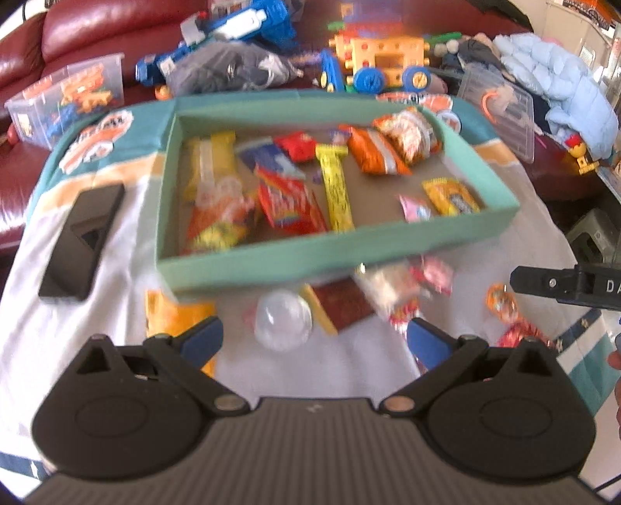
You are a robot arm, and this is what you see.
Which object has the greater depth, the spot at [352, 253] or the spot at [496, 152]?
That's the spot at [496, 152].
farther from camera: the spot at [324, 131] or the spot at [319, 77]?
It's the spot at [319, 77].
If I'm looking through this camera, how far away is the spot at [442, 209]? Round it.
The spot at [442, 209] sits about 31 centimeters away.
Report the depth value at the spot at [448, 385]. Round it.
About 6 centimeters from the camera.
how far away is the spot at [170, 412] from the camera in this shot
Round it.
About 5 centimeters from the camera.
